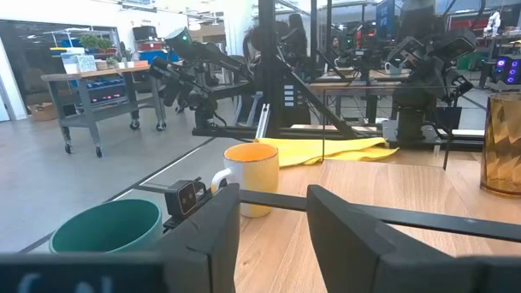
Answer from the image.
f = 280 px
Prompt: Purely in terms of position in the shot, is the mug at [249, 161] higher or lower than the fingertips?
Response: The mug at [249, 161] is higher in the shot.

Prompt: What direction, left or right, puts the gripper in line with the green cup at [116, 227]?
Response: Confirmed: left.

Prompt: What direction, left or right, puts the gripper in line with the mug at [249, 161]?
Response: Confirmed: left.

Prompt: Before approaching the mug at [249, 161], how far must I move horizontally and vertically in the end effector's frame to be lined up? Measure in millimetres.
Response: It's 14 millimetres left and 96 millimetres down.

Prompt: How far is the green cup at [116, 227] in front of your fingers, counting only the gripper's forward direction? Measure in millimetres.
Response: That'd be 135 millimetres.

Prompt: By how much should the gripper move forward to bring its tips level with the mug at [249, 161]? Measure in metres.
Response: Approximately 0.281 metres.

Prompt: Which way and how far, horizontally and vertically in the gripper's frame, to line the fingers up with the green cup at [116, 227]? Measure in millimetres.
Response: Go 144 millimetres left and 108 millimetres down.

